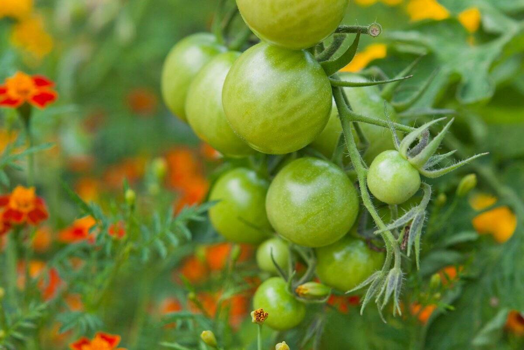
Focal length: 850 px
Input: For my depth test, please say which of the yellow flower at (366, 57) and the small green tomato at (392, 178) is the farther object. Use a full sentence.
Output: Of the yellow flower at (366, 57) and the small green tomato at (392, 178), the one sitting further away is the yellow flower.
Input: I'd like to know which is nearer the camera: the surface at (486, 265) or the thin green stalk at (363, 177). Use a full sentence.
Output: Of the two, the surface at (486, 265) and the thin green stalk at (363, 177), the one nearest the camera is the thin green stalk at (363, 177).
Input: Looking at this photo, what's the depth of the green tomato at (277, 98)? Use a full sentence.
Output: The estimated depth of the green tomato at (277, 98) from the camera is 373 millimeters.
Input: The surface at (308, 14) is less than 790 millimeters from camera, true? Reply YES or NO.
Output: YES.
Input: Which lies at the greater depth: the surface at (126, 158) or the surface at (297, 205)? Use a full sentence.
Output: Between the surface at (126, 158) and the surface at (297, 205), the object deeper in the scene is the surface at (126, 158).
